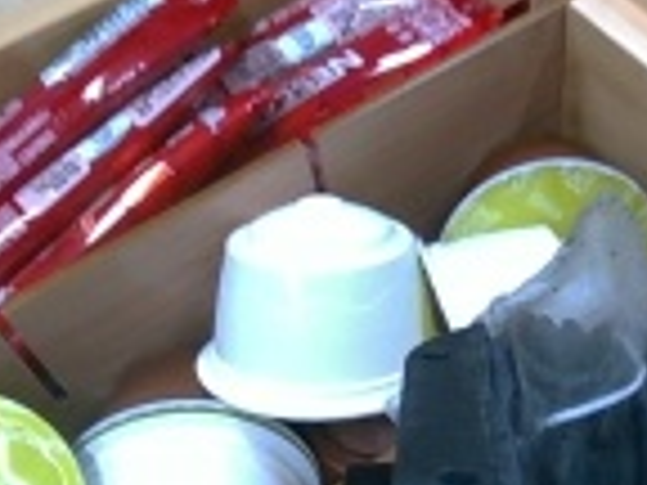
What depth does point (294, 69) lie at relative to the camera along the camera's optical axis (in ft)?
0.802

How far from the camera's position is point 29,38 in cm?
23.9

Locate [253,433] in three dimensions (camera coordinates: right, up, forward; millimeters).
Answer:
(-13, -37, 189)

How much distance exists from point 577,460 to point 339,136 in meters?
0.129

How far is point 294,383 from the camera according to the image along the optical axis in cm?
18.5

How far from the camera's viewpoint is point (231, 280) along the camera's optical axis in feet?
0.634

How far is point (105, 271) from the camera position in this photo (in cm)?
19.9

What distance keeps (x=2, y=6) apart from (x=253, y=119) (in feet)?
0.621

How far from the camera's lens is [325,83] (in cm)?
23.6

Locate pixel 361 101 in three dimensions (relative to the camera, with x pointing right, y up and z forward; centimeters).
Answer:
(0.9, 3.0, 21.8)

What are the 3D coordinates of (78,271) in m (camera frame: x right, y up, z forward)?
(-0.046, -0.006, 0.195)

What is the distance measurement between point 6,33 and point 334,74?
0.074m

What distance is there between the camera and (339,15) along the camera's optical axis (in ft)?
0.832

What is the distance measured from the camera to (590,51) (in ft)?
0.711

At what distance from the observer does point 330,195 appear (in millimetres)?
215

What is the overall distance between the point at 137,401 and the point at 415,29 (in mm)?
109

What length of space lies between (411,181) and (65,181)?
0.075 m

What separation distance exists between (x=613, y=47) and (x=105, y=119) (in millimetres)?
113
